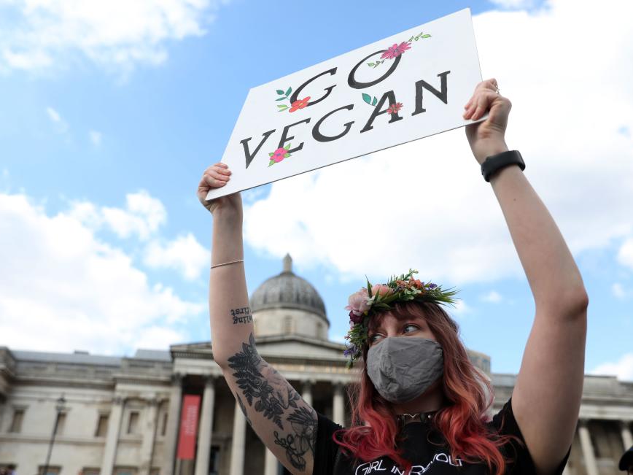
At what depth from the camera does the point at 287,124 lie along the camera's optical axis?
111 inches

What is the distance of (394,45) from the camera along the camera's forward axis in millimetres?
2768

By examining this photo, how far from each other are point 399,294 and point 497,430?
80 cm

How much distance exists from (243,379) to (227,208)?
2.84ft

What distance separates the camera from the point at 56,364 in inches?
1593

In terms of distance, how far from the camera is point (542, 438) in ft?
5.77

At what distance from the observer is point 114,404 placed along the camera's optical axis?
3757 cm

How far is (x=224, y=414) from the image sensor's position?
124ft

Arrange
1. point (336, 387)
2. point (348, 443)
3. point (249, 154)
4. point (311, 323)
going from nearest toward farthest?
point (348, 443) → point (249, 154) → point (336, 387) → point (311, 323)

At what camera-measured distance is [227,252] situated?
258 centimetres

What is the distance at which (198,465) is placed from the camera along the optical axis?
32.1 meters

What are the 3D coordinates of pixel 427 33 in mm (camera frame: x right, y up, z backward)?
(577, 1059, -2651)

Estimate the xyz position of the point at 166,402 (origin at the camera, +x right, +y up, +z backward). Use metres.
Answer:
(-11.07, -12.18, -38.16)

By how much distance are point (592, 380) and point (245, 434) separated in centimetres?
2913

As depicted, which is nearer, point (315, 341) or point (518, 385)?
point (518, 385)

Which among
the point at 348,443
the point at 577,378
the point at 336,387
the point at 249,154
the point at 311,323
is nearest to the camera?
the point at 577,378

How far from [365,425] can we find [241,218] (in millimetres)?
1202

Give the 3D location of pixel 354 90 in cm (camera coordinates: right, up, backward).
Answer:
(20, 77, -270)

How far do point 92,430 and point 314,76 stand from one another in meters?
41.1

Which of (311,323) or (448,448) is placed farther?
(311,323)

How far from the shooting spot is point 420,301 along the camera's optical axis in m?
2.55

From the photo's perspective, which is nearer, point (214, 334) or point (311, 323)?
point (214, 334)

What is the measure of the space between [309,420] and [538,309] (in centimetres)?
119
